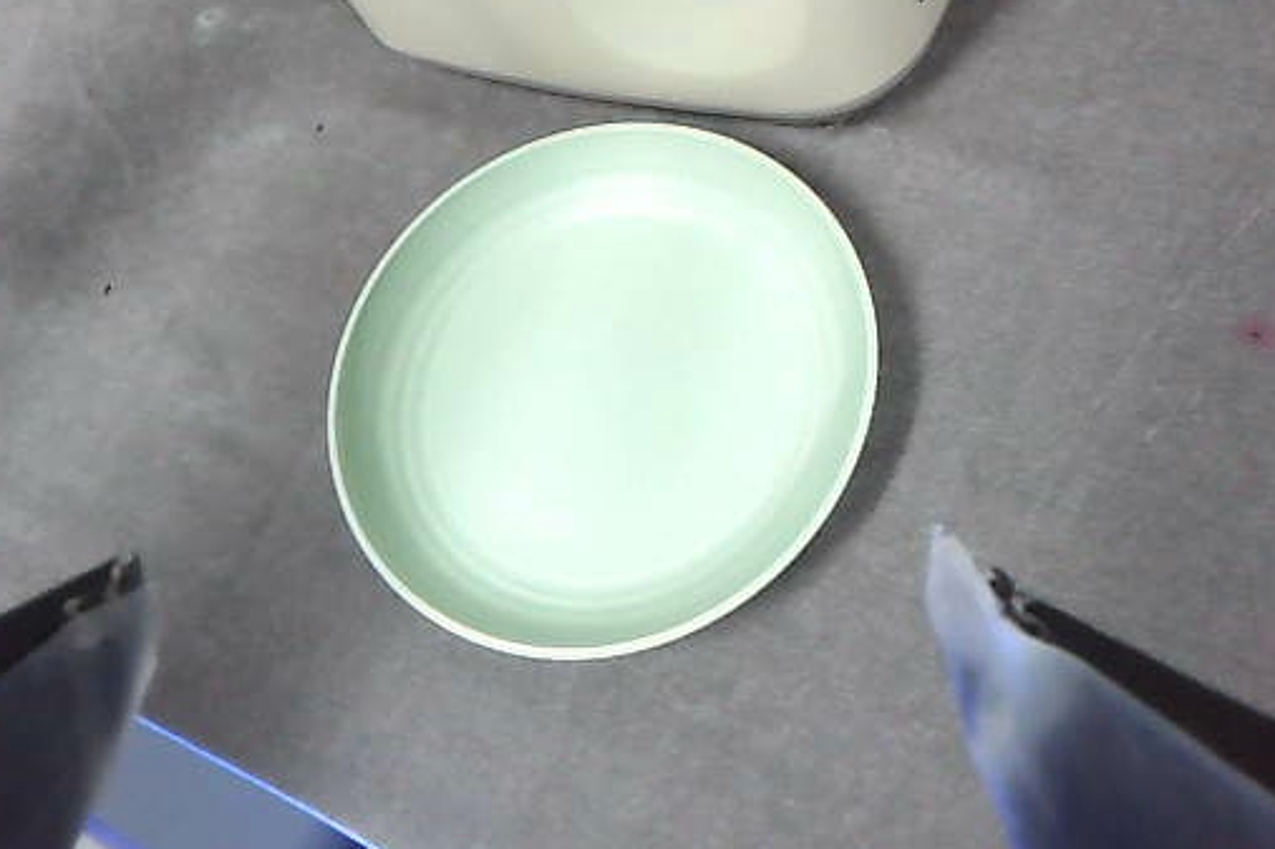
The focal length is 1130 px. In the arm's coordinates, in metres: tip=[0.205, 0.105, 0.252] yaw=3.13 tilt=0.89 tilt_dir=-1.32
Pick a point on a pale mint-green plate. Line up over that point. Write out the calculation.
Pale mint-green plate: pixel (608, 364)
Where the gripper would land: (788, 818)
Gap right in the image ≈ -0.050 m
Gap up in the image ≈ 0.152 m
Image right, in the arm's axes = (cos(yaw), sin(yaw)) = (cos(3.13), sin(3.13)) = (-1.000, 0.012)
Image up, in the arm's axes = (-sin(yaw), cos(yaw)) = (-0.012, -1.000)
Move = gap right × image right + gap up × image up = -0.050 × (-1.000, 0.012) + 0.152 × (-0.012, -1.000) = (0.048, -0.153) m
Goal = tip + move = (0.205, 0.105) + (0.048, -0.153) = (0.253, -0.048) m
Length of the move = √(0.048² + (-0.153)²) = 0.160 m
Already lined up (within 0.02 m)? 0.160 ≥ 0.02, so no
